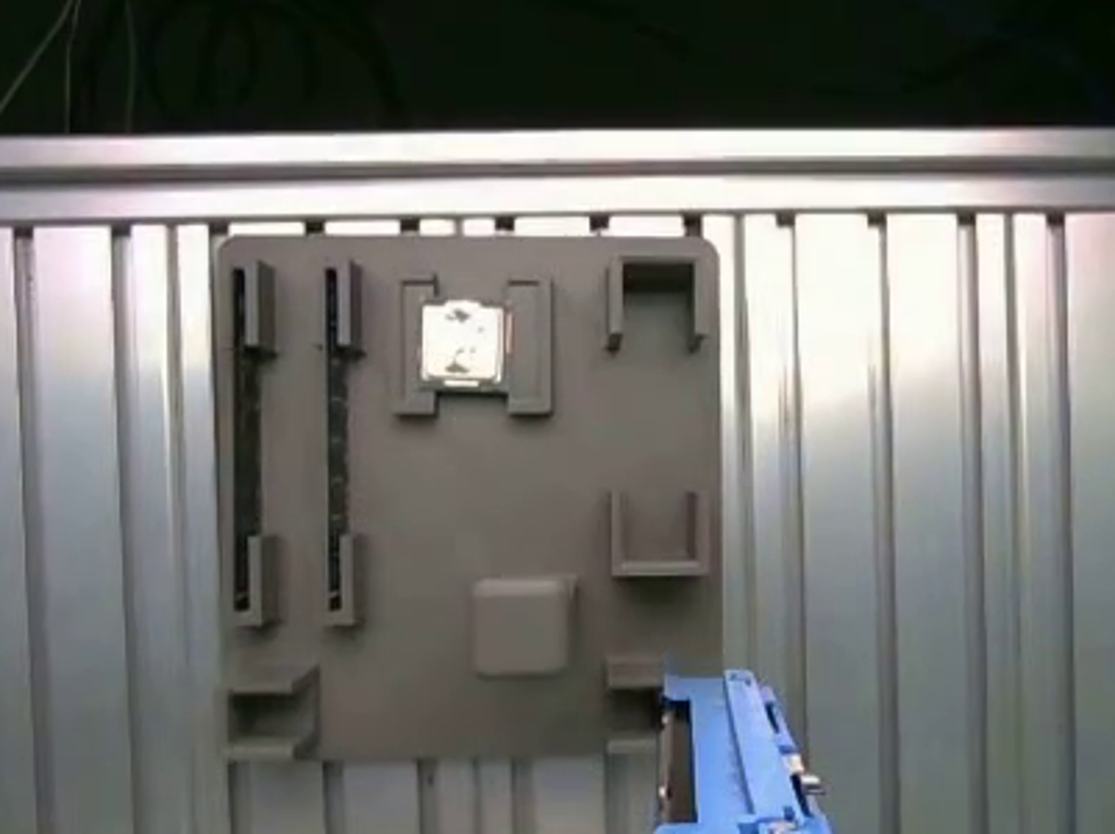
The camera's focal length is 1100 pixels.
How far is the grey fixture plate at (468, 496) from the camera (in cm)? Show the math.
Actual size ~ 21.9 cm
Opposite edges: (466, 238), (473, 760)
Size in pixels = sqrt((473 - 466)**2 + (760 - 238)**2) = 522 px
Distance = focal length * actual size / size in pixels = 1100 * 21.9 / 522 = 46.1 cm
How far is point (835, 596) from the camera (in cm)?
47.9
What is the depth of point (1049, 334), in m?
0.484
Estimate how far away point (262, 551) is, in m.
0.437
